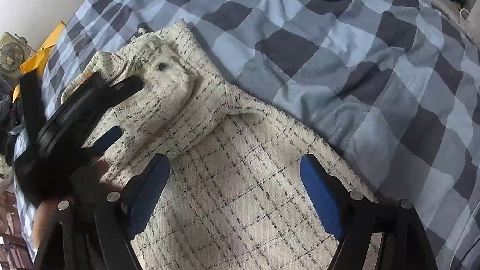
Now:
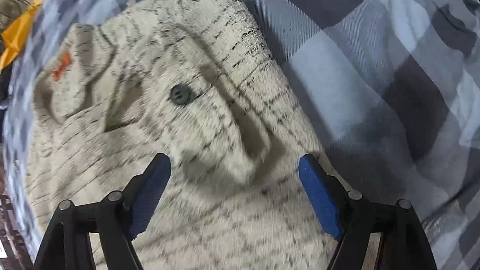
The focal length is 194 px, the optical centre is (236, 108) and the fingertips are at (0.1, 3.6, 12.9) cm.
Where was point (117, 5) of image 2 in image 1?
[124, 41]
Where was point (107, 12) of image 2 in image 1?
[118, 46]
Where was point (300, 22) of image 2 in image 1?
[216, 31]
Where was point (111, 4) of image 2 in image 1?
[120, 41]
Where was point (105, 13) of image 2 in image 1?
[116, 46]
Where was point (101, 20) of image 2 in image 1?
[115, 50]
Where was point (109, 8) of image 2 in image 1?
[119, 43]
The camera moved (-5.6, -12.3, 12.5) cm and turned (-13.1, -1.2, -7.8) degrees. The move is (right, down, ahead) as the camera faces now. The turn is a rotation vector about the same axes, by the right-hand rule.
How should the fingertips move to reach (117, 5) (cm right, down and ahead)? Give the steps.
Match in image 1: (124, 41)
Lens distortion: large, but it has little effect on this depth
Corrected for the turn = (124, 41) rotated by (13.1, 1.2, 7.8) degrees = (130, -30)
Parallax in y = -30 - 5 = -35 px
Pixels from centre = -30 - 108 = -138 px
Depth = (focal length · move down - pixels from centre · move ahead) / parallax = (194 · (-12.3) - (-138) · 12.5) / (-35) = (-2386.2 - (-1725)) / (-35) = -661.2 / (-35) = 18.9 cm
Right of the camera ≈ -15.3 cm
Down from the camera ≈ -13.3 cm
From the fingertips = (right, down, depth) - fingertips = (-15.3, -13.3, 18.9) - (0.1, 3.6, 12.9) = (-15.4, -16.9, 6.0) cm
Between the fingers? no
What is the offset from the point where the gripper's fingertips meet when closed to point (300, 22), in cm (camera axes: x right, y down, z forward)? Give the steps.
Match in image 1: (216, 31)
Lens distortion: too large to triangulate
Estimated depth ≈ 13.5 cm
Right of the camera ≈ 5.1 cm
Down from the camera ≈ -6.7 cm
From the fingertips = (right, down, depth) - fingertips = (5.1, -6.7, 13.5) - (0.1, 3.6, 12.9) = (5.0, -10.3, 0.6) cm
Between the fingers? no
